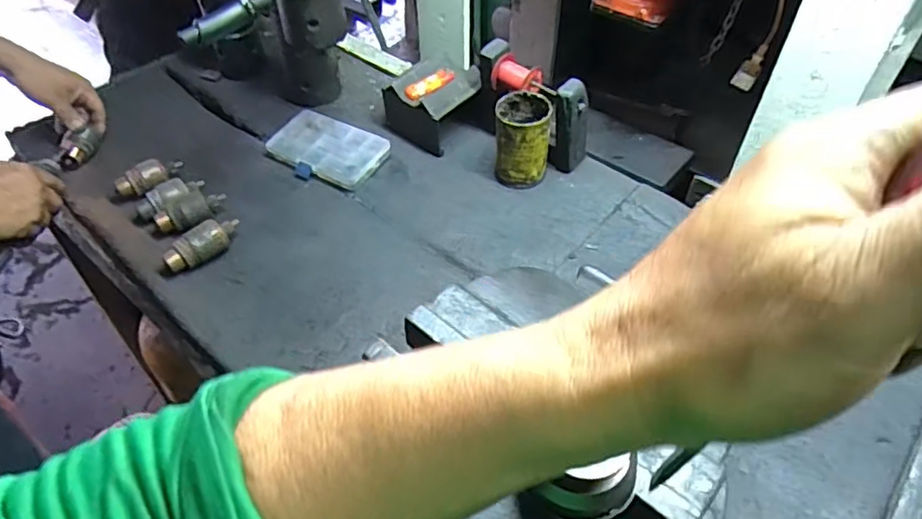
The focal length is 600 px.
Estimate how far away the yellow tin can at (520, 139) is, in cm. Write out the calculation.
Edge pixels: (524, 91), (523, 188)
Physical size ≈ 13.7 cm
Size in the image = sqrt((524 - 523)^2 + (188 - 91)^2) = 97 px
Distance = focal length * physical size / size in the image = 600 * 13.7 / 97 = 84.7 cm
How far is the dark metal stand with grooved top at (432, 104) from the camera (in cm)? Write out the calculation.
Edge pixels: (474, 65), (425, 151)
Physical size ≈ 15.3 cm
Size in the image = sqrt((474 - 425)^2 + (151 - 65)^2) = 99 px
Distance = focal length * physical size / size in the image = 600 * 15.3 / 99 = 92.7 cm
